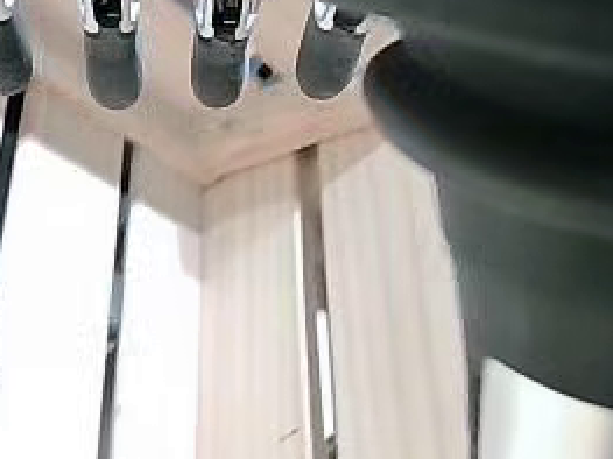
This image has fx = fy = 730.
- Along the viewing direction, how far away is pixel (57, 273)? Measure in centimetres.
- 33 cm
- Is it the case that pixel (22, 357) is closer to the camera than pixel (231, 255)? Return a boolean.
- True
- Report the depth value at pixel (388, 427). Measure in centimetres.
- 35 cm
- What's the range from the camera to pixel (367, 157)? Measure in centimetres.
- 42 cm
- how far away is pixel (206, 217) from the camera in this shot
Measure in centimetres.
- 44 cm
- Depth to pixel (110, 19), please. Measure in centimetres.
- 15 cm
